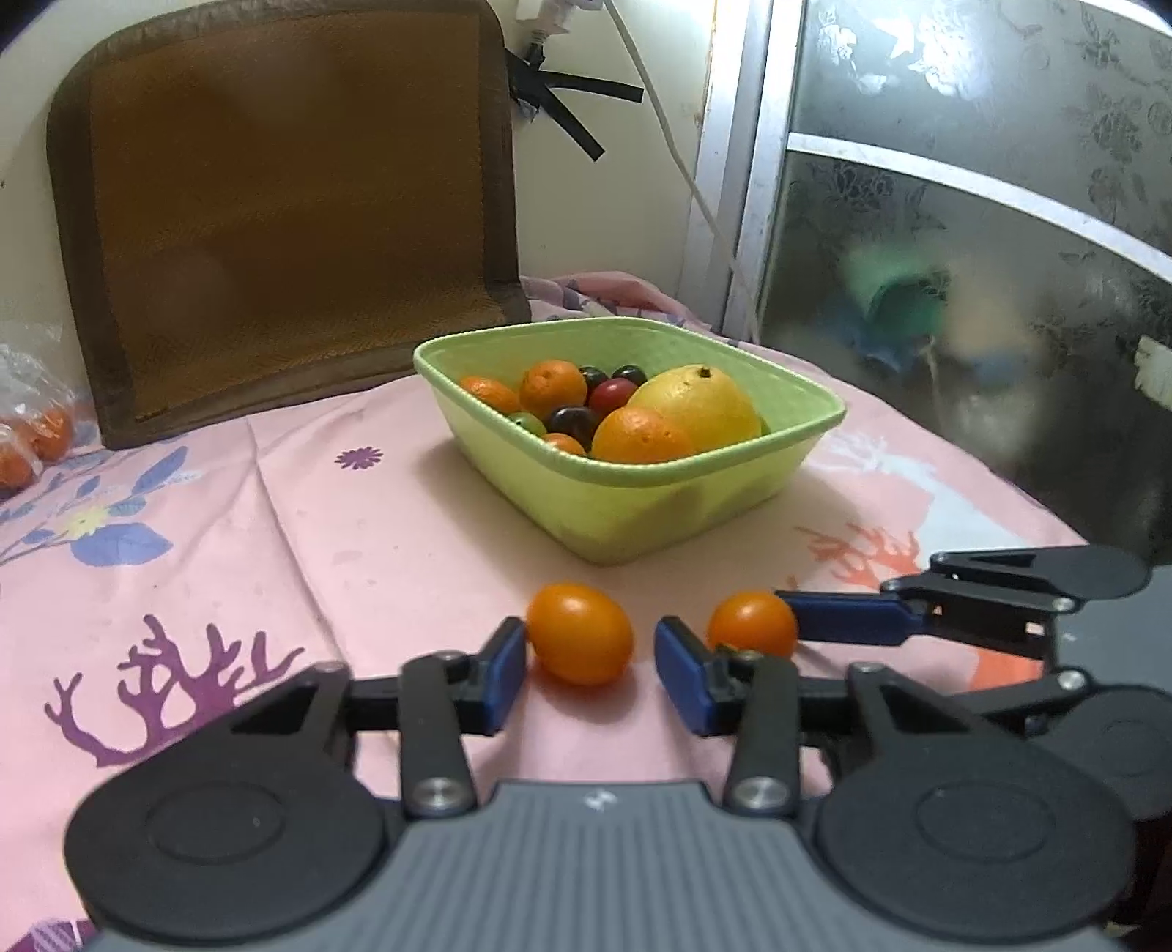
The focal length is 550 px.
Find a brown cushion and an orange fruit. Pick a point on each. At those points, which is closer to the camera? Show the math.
Brown cushion: at (283, 190), depth ~ 30.3 cm
Orange fruit: at (579, 633), depth ~ 14.8 cm
Comparison: 14.8 < 30.3
Closer to the camera: orange fruit
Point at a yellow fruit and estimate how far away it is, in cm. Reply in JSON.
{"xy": [697, 398], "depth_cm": 22.4}
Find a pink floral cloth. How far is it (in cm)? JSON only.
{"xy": [168, 580], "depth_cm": 16.8}
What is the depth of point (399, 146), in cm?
34.2
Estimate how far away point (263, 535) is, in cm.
19.9
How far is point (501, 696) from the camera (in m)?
0.113
